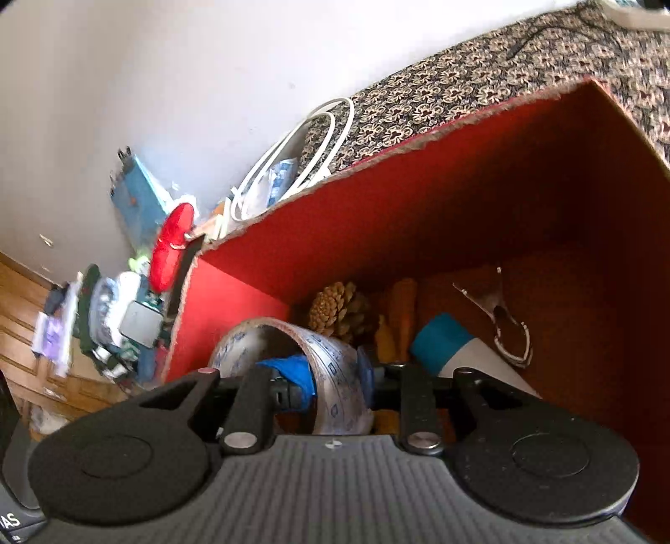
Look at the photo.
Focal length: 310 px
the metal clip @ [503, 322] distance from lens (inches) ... 7.1
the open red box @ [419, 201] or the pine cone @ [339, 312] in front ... open red box
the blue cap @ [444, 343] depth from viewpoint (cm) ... 18.6
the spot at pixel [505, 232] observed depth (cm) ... 17.7
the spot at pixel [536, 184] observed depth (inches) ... 5.5
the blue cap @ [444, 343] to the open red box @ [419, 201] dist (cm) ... 9.0
